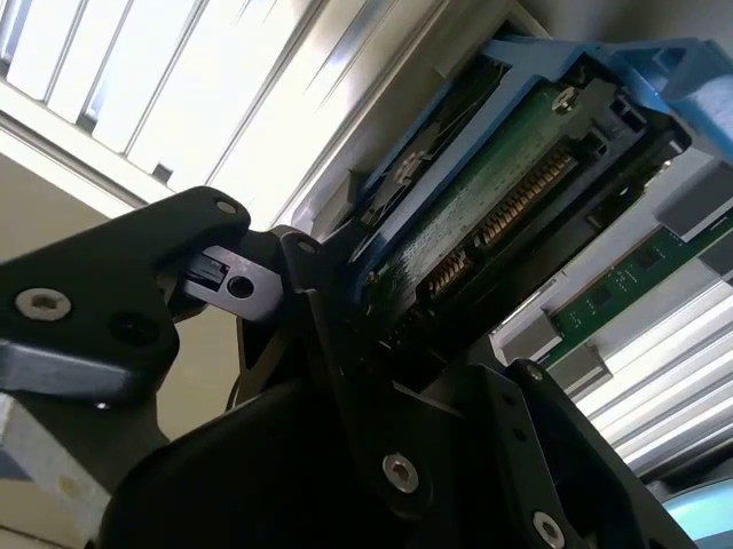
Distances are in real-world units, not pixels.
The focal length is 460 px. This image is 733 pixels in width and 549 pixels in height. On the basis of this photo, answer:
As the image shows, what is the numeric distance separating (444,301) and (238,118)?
0.543ft

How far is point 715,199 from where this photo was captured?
21.0cm

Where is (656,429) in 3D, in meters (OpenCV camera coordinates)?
(0.213, 0.115, 0.327)

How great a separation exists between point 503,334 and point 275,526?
0.225 meters

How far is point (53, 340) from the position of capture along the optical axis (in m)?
0.064

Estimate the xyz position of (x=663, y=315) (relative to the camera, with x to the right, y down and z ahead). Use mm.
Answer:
(180, 26, 271)

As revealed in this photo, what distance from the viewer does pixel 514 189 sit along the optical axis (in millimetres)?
98

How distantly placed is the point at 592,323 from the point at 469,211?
168 mm

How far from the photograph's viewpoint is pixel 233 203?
0.120 metres

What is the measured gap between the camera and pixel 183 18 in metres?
0.200

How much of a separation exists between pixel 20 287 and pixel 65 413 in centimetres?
2.1

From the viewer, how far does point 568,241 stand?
92 mm

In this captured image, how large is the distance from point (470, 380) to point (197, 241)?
70 millimetres

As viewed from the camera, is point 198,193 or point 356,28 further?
point 356,28

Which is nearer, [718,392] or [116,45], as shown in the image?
[116,45]

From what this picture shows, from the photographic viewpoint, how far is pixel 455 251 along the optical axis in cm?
10.5

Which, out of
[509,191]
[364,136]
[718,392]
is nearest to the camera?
[509,191]

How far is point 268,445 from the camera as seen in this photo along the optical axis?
7.2 cm

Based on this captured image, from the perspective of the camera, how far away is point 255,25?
0.655 feet

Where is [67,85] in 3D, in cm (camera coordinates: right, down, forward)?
(-14.4, -9.1, 21.7)

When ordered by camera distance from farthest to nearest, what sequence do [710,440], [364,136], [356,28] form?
[710,440] → [364,136] → [356,28]

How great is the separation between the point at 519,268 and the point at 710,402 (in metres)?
0.311

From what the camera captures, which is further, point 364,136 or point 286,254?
point 364,136
